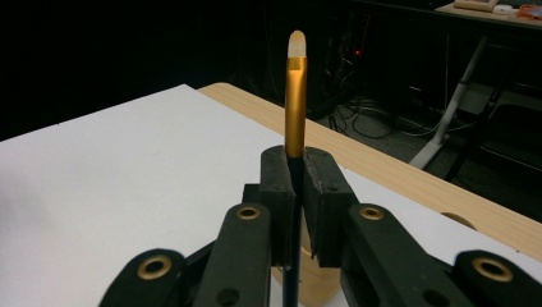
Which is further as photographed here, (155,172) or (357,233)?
(155,172)

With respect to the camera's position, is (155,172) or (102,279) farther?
(155,172)

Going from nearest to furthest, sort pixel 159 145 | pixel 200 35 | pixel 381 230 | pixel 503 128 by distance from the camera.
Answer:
1. pixel 381 230
2. pixel 159 145
3. pixel 503 128
4. pixel 200 35

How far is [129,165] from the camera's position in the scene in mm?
387

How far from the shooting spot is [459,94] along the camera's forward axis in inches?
53.70

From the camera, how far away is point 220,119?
1.620 feet

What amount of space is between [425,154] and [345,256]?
5.421ft

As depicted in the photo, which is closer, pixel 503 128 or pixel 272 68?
pixel 503 128

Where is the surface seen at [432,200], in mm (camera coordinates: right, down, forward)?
(219, 64, 373)

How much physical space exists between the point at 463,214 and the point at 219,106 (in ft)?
1.387

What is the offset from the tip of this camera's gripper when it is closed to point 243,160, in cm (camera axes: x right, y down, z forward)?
(-4.8, 0.4, 29.0)

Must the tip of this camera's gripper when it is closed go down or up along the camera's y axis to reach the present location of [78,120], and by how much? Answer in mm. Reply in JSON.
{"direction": "up", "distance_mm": 62}

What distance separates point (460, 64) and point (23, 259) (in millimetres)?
1860

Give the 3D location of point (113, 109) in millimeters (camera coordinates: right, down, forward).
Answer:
(-290, -81, 509)

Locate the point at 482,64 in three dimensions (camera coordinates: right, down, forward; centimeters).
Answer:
(97.3, -40.6, 126.5)

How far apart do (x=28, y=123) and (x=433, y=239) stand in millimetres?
1200

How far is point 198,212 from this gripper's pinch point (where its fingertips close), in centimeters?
23.7

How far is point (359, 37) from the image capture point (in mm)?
1941

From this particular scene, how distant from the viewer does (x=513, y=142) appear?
0.868 meters

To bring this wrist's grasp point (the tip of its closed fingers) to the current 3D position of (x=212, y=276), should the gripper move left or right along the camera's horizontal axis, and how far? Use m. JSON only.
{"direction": "left", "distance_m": 0.019}

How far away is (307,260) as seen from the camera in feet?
0.655

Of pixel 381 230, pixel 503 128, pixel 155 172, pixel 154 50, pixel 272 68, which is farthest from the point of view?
pixel 272 68

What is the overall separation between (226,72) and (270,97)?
337 millimetres

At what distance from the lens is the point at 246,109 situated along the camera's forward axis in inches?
22.21

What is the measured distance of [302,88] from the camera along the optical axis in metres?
0.082

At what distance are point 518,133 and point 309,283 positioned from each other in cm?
105.0

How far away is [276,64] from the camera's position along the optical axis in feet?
5.450
